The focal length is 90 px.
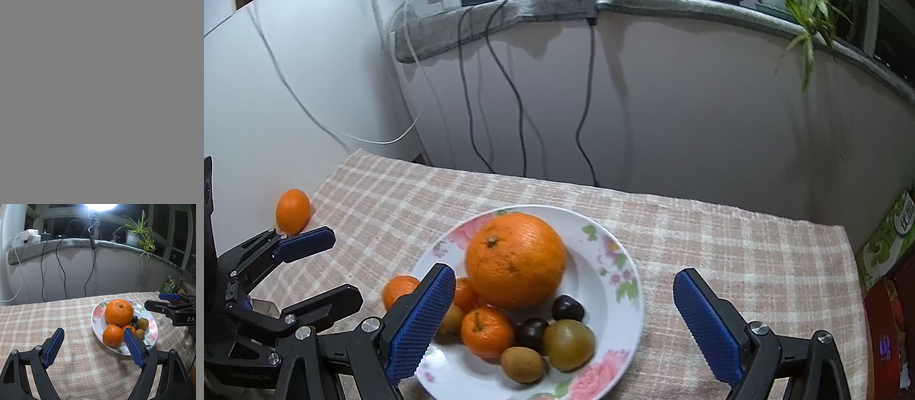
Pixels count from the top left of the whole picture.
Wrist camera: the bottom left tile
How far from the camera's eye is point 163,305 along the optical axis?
0.118 metres

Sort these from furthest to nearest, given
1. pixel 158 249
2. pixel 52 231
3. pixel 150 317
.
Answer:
1. pixel 158 249
2. pixel 52 231
3. pixel 150 317

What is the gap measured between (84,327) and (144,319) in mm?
156

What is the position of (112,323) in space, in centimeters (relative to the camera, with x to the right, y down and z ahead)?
(3.4, 5.0, 21.1)

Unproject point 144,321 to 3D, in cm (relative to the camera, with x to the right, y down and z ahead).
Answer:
(11.9, 4.9, 21.2)

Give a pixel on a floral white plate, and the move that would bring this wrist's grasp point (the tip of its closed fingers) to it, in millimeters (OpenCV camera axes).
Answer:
(96, 322), offset (1, 9, 75)

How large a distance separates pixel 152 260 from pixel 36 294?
0.764 meters

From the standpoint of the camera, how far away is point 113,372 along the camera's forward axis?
14.1 centimetres

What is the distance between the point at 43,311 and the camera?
0.777 ft

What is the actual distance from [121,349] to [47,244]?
445 millimetres

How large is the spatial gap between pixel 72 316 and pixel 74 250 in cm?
29.8

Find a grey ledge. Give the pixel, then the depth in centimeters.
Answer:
(68, 244), 32.1 centimeters

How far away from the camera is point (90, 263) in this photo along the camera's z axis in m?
0.428

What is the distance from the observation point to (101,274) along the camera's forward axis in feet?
1.590

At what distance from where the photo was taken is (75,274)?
1.447 ft

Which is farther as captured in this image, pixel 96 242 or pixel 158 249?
pixel 158 249

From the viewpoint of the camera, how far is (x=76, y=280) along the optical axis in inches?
18.14

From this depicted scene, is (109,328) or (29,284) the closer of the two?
(109,328)

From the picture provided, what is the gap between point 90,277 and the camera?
473 millimetres
